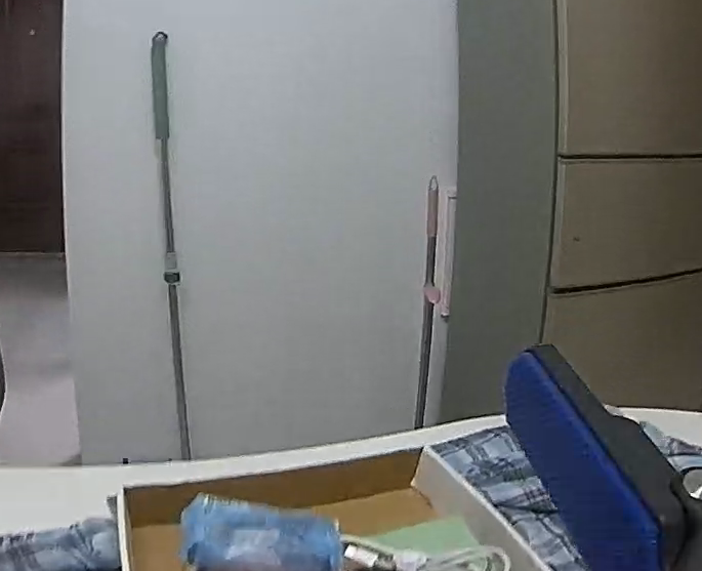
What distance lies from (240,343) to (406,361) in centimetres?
45.1

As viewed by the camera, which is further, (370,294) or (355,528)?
(370,294)

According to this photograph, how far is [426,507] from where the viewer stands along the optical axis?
48.9 centimetres

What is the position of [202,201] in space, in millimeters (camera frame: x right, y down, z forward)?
(-346, -193, 1431)

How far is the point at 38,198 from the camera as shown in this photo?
369.5cm

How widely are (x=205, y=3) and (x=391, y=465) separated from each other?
1184mm

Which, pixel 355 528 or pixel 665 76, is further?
pixel 665 76

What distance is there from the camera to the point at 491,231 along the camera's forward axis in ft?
4.654

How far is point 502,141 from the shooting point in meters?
1.331

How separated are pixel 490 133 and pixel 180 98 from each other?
714 mm

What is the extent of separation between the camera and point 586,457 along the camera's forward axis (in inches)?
3.67

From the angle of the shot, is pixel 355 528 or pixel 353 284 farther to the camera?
pixel 353 284

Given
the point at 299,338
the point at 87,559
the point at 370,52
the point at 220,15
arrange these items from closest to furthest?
the point at 87,559
the point at 220,15
the point at 370,52
the point at 299,338

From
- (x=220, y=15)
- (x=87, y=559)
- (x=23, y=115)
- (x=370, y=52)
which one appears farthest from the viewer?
(x=23, y=115)

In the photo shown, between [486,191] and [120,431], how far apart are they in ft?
3.565

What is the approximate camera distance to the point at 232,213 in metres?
1.458

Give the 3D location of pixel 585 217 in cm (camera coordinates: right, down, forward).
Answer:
(45.2, -11.2, 114.7)

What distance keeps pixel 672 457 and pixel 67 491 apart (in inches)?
19.68

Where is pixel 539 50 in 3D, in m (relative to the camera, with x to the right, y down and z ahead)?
(0.379, -0.434, 1.125)

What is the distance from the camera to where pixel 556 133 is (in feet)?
3.643

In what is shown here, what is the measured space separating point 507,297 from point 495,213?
0.192m

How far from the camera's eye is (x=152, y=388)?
1.523 meters

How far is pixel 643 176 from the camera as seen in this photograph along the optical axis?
3.800 feet
